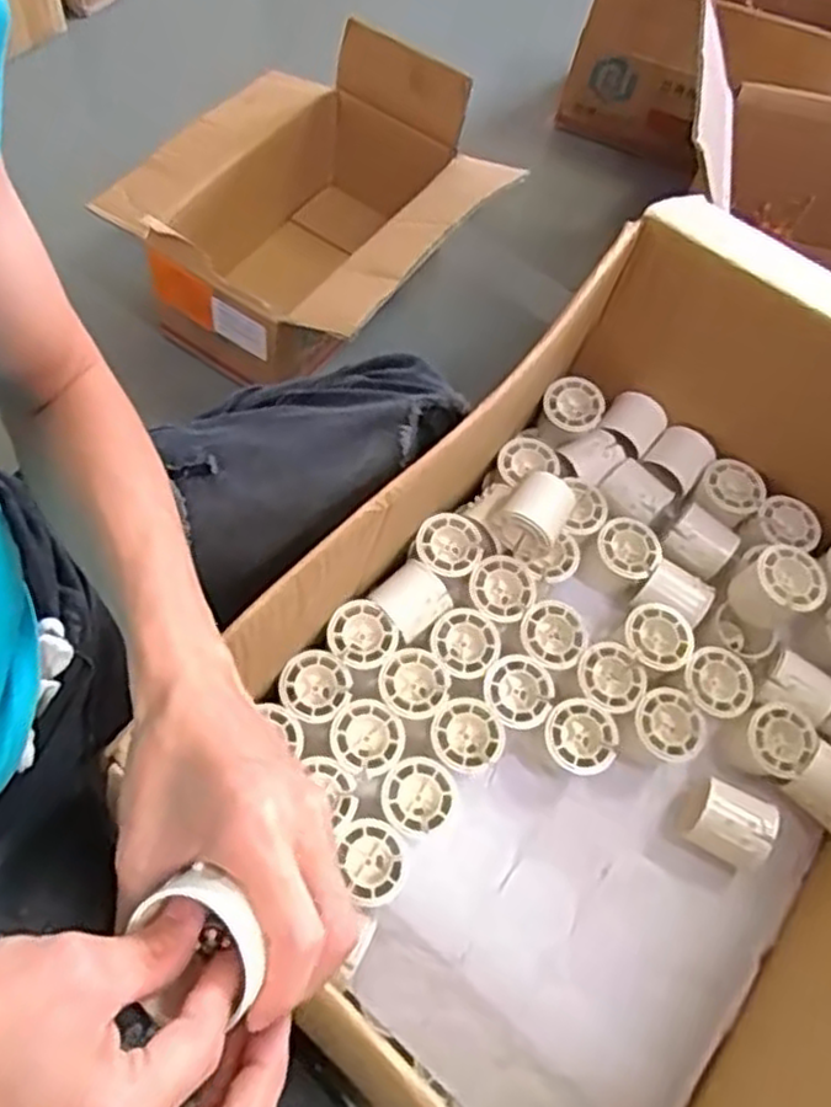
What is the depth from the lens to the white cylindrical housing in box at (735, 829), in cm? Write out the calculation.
Edges: (684, 804), (773, 845)
True size across the line of sight ≈ 7.5 cm
Size in pixels = √((773 − 684)² + (845 − 804)²) = 98 px
Focal length ≈ 850 px
Distance from the camera = focal length × true size ÷ size in pixels = 850 × 7.5 ÷ 98 = 65.1 cm
